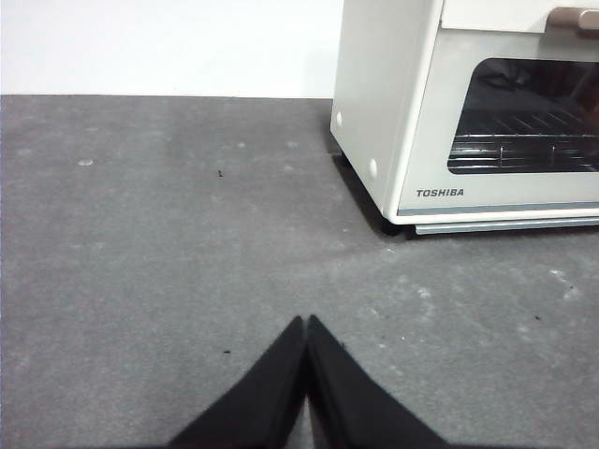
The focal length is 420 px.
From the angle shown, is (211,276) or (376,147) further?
(376,147)

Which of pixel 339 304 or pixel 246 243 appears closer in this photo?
pixel 339 304

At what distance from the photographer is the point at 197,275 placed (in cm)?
32.0

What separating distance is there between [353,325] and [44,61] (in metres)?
0.604

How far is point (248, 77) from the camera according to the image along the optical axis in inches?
26.62

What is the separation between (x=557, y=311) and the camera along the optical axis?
31.5cm

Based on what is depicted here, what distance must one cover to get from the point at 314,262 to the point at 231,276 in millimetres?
68

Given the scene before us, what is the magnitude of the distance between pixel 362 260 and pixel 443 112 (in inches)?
5.08

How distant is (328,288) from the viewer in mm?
318

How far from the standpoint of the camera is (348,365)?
8.9 cm

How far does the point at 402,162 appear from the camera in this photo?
321 mm

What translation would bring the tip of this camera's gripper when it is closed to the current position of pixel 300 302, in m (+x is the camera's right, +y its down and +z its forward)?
(-0.005, 0.026, 0.180)

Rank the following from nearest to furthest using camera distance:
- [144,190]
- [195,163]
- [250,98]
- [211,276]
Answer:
[211,276], [144,190], [195,163], [250,98]

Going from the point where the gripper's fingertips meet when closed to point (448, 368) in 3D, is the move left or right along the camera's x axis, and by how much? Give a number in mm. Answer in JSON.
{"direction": "right", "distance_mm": 87}

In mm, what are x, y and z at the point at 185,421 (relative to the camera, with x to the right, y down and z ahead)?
(-63, 103, 223)

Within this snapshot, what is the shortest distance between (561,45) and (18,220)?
0.442 metres

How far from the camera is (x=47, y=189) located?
41.0 centimetres

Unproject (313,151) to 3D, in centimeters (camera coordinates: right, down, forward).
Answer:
(0.8, -9.3, 53.3)

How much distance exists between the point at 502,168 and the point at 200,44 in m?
0.485

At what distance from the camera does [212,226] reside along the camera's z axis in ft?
1.234

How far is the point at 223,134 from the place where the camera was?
1.829ft

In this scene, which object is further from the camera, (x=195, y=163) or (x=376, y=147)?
(x=195, y=163)

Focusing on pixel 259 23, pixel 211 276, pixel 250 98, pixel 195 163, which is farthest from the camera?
pixel 250 98

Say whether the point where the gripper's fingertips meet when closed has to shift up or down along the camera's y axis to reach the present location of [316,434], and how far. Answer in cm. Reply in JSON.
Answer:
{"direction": "down", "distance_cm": 7.6}

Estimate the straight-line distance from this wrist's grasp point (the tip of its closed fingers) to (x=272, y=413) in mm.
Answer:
47

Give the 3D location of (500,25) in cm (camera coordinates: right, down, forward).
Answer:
(12.4, -12.8, 27.3)

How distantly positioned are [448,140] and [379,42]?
10.1 cm
